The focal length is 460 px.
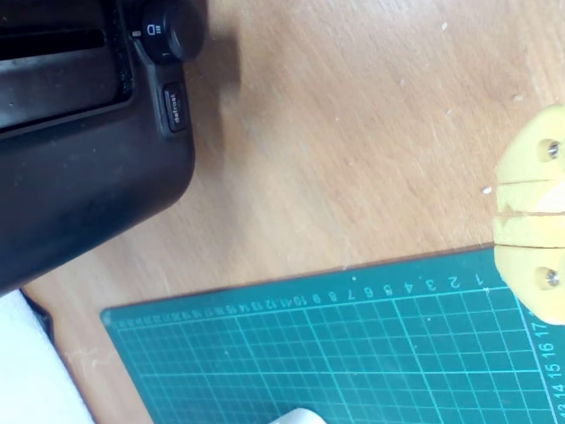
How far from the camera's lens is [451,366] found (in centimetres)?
33.9

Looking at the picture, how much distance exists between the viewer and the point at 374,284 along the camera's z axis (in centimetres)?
34.6

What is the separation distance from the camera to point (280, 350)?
411 mm

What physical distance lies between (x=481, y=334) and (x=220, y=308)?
0.221 meters

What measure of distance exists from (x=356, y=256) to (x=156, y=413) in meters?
0.356

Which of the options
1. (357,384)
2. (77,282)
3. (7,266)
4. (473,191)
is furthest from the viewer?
(77,282)

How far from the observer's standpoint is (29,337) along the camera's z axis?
588 mm

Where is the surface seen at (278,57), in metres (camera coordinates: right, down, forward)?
(-0.003, -0.108, 0.323)

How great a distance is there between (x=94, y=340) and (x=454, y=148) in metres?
0.479

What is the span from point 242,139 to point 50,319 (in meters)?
0.418

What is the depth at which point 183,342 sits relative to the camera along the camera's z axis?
0.472m

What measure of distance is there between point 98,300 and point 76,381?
0.568 ft

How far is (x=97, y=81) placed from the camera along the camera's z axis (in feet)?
0.843

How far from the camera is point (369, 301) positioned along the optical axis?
0.352 meters

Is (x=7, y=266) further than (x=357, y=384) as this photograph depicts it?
No

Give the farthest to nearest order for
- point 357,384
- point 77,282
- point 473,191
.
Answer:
1. point 77,282
2. point 357,384
3. point 473,191

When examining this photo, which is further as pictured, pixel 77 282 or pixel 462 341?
pixel 77 282

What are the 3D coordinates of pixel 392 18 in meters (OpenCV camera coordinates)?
(0.065, -0.114, 0.283)

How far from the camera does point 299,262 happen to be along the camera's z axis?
0.373 metres

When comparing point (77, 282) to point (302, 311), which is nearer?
point (302, 311)

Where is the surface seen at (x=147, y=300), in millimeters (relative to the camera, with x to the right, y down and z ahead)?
(-145, 95, 480)

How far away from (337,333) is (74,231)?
22.2 cm

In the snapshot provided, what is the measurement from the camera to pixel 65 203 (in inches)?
9.53
